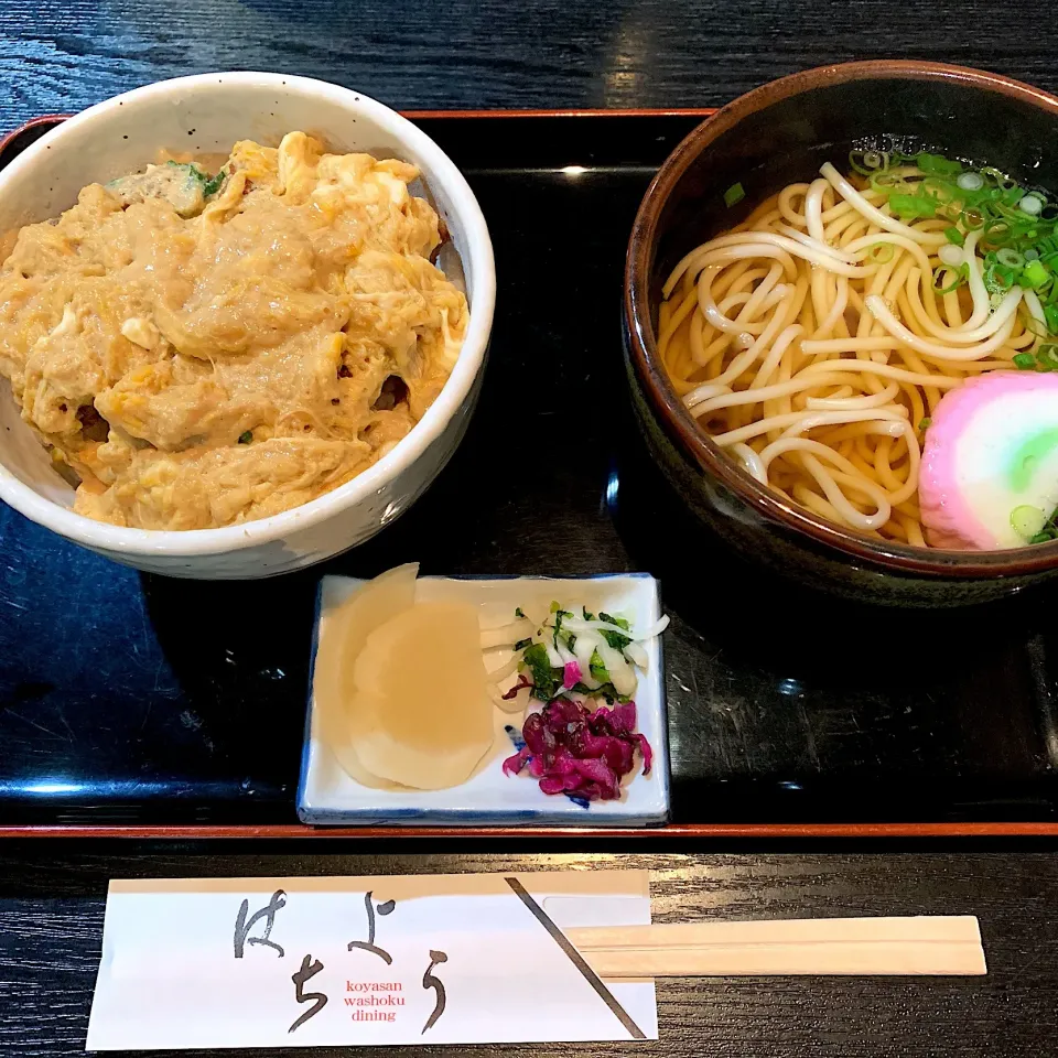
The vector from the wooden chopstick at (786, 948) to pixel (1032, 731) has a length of 9.0cm.
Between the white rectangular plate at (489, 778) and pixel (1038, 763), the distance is 14.7cm.
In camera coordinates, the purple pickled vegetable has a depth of 34.1cm.
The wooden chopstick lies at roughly 33.8cm from the camera.
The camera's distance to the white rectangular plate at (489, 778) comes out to 34.5cm.
